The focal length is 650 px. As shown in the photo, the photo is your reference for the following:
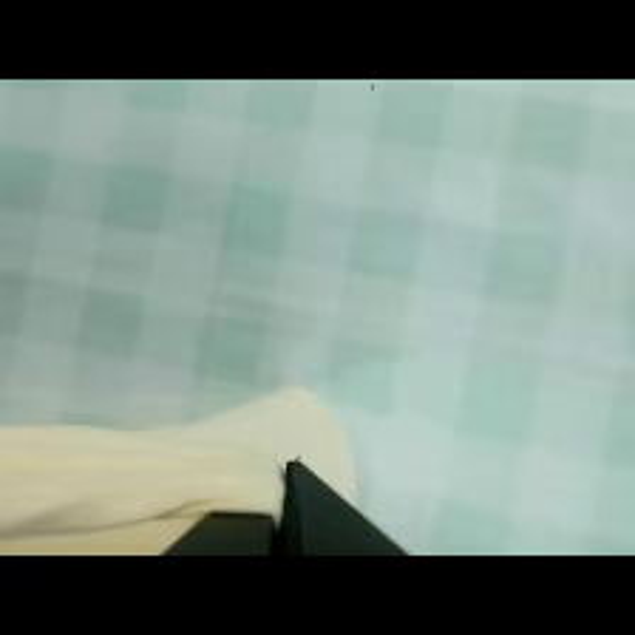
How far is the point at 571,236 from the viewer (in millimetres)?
307

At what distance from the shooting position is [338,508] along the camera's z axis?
15.7 cm

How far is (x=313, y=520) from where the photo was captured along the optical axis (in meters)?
0.151

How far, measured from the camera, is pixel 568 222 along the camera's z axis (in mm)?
308

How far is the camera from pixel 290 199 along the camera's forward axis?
0.320 m

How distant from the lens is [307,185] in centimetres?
32.0

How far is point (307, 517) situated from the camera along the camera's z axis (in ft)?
0.501

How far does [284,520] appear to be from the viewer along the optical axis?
0.609 ft

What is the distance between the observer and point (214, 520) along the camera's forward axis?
0.487 feet
